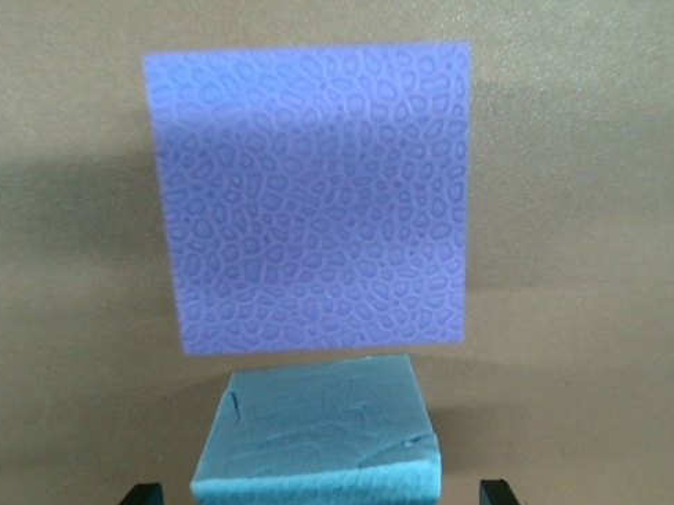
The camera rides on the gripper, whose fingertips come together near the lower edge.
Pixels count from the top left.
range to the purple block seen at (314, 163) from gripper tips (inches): 4
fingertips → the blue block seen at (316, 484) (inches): 2
